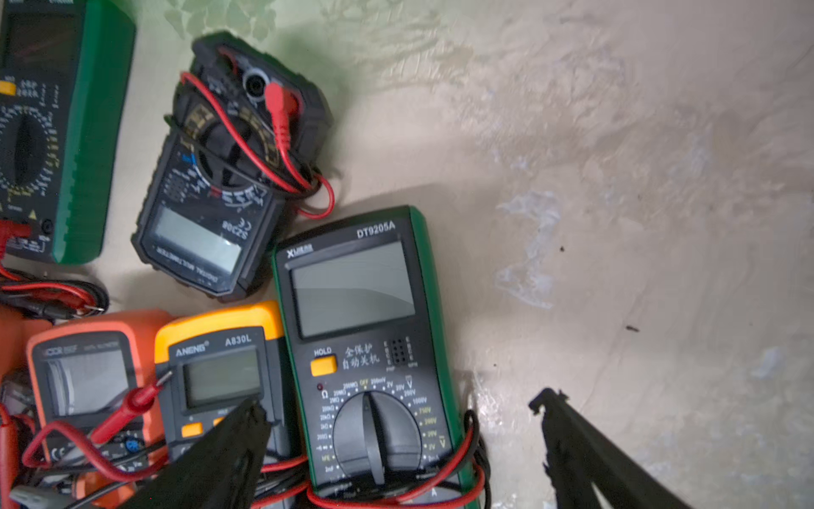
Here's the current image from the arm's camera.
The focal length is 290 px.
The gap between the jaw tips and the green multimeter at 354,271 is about 7 centimetres.
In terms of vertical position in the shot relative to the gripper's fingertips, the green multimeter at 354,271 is further up.
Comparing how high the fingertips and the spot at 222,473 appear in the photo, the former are higher.
